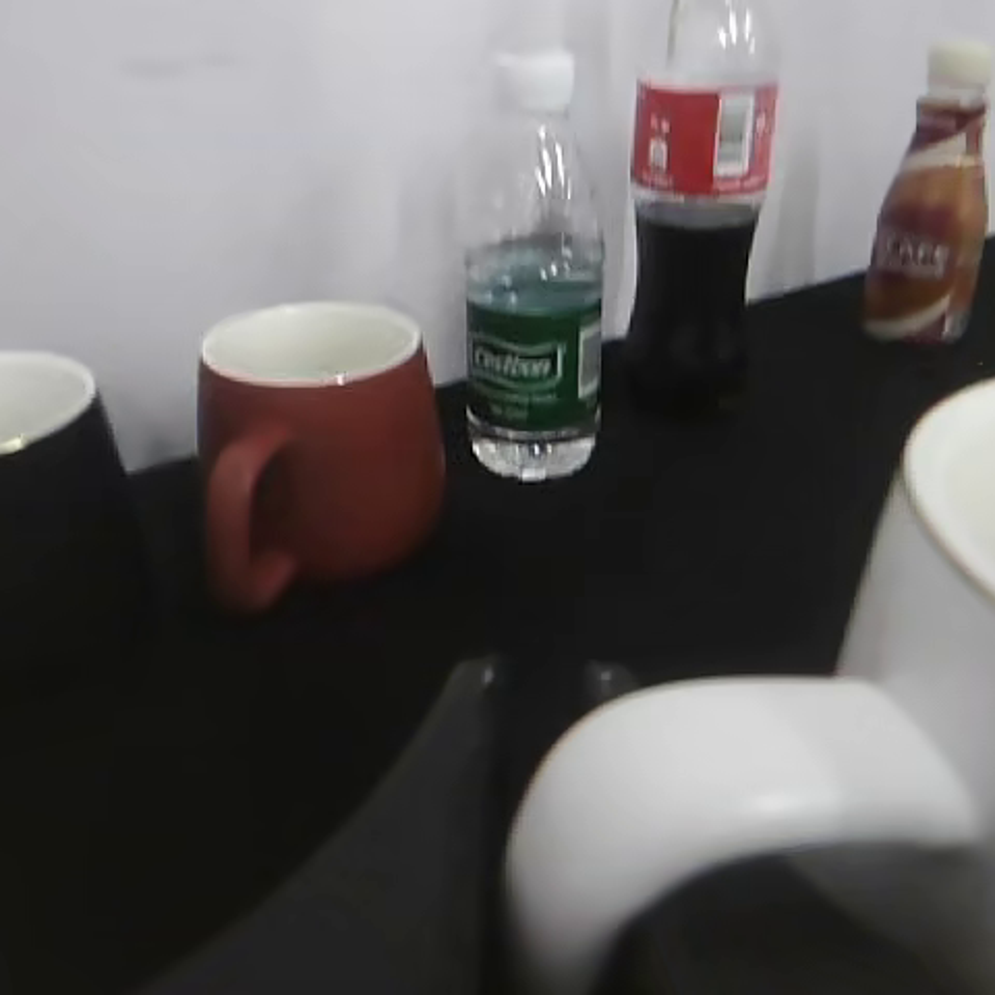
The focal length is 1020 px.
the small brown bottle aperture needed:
47 mm.
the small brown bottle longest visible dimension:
145 mm.
